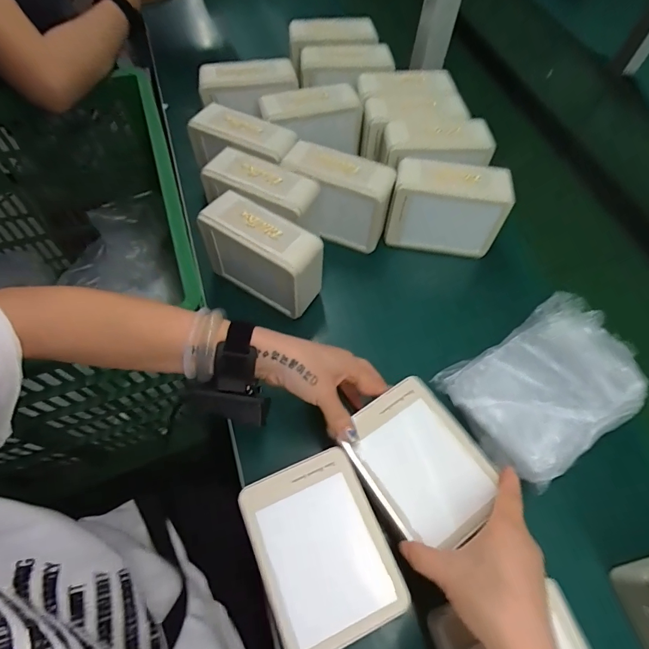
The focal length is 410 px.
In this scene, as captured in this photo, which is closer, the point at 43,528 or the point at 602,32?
the point at 43,528

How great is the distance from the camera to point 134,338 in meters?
0.342

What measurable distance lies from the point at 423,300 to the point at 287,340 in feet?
0.810

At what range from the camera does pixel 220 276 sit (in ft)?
1.737

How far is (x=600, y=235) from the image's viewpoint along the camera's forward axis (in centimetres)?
65.1

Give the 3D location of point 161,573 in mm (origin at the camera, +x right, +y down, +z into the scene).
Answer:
(-171, 261, 426)

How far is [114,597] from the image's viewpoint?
345mm

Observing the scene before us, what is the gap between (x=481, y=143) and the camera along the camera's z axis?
51.7 cm

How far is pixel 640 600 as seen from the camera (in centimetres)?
34.9

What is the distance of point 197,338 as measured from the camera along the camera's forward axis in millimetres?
349

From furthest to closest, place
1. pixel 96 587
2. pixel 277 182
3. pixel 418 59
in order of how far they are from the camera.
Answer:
1. pixel 418 59
2. pixel 277 182
3. pixel 96 587

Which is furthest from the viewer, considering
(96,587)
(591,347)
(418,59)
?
(418,59)

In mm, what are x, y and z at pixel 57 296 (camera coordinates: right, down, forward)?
(-218, -23, 331)

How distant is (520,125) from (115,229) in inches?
29.88

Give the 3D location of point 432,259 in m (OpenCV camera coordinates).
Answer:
(0.146, -0.088, 0.551)

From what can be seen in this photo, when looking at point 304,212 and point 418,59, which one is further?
point 418,59

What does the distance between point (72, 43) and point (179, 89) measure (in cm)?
50.9

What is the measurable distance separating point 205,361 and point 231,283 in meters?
0.193

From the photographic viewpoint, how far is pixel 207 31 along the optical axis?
40.57 inches

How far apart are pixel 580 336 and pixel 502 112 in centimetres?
43.3

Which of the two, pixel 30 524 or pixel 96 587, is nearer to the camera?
pixel 30 524

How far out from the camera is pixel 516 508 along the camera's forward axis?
0.327 metres

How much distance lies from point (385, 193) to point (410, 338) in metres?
0.189
